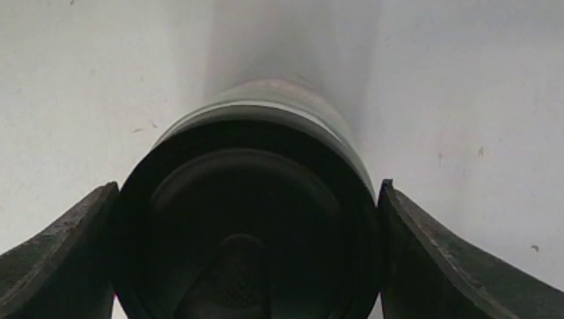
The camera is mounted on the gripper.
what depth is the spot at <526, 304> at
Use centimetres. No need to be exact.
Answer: Around 8 centimetres.
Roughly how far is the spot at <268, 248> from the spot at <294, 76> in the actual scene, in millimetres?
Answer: Around 128 millimetres.
